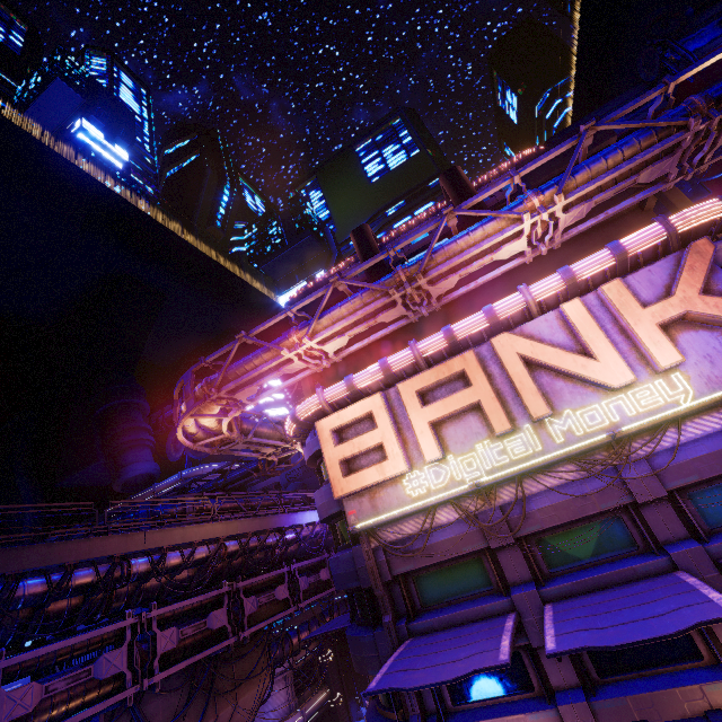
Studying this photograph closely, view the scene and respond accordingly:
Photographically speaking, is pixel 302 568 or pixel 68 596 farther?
pixel 302 568

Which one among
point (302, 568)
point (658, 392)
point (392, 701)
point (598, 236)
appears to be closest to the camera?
point (658, 392)

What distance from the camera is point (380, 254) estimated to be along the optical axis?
1424 cm

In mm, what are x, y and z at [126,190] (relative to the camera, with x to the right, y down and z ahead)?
(-42878, -31306, 66125)

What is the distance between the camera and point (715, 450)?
11.4 meters

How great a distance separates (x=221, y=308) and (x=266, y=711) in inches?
2597

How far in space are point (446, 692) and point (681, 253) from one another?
57.5 feet

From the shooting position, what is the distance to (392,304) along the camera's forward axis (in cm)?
1485

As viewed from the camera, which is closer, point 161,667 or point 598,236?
point 161,667

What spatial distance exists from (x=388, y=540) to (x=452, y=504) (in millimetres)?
3132

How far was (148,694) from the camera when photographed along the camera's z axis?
16438 millimetres

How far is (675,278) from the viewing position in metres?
12.2

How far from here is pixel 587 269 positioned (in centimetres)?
1382

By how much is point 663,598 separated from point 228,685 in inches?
859

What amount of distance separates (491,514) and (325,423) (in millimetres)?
7374

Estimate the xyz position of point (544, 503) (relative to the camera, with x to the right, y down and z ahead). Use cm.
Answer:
(655, 510, 1291)

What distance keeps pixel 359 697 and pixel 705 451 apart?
48.0 metres

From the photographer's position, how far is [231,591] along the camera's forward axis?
1859 centimetres

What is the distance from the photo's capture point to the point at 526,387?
41.6 feet

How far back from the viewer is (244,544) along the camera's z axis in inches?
746

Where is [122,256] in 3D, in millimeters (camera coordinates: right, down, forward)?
(-39408, -17235, 59625)

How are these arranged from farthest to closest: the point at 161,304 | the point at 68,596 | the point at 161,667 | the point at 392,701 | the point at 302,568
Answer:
1. the point at 161,304
2. the point at 302,568
3. the point at 161,667
4. the point at 392,701
5. the point at 68,596

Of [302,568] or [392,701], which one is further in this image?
[302,568]
